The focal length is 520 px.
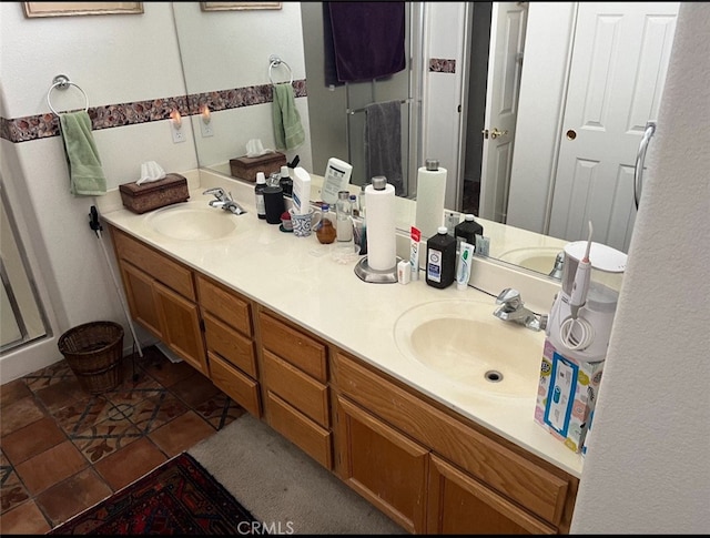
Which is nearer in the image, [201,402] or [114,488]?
[114,488]

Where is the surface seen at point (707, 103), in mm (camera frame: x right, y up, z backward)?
(363, 170, -540)

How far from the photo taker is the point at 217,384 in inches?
80.1

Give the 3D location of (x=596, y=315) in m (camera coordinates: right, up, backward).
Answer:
(0.41, -0.08, -0.88)

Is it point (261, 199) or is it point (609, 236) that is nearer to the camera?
point (609, 236)

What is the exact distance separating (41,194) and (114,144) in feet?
1.18

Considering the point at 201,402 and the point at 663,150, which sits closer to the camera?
the point at 663,150

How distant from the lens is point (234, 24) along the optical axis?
6.76 feet

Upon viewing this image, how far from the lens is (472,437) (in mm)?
1138

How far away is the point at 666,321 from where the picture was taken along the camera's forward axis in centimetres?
63

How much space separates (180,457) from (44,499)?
0.45 meters

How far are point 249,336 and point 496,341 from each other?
804 mm

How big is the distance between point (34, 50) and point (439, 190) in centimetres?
162

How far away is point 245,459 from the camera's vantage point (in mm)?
1949

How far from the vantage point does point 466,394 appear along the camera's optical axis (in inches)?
45.4

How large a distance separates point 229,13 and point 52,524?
72.9 inches

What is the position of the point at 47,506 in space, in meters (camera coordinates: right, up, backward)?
(-1.05, -0.81, -1.78)

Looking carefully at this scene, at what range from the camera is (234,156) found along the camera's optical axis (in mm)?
2416

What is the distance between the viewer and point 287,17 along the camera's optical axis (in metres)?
1.42

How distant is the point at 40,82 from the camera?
2018 millimetres

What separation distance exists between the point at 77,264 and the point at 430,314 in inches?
67.8

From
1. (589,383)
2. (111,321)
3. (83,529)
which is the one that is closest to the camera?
(589,383)

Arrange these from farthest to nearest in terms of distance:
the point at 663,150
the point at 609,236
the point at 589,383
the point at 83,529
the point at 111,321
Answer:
1. the point at 111,321
2. the point at 83,529
3. the point at 609,236
4. the point at 589,383
5. the point at 663,150
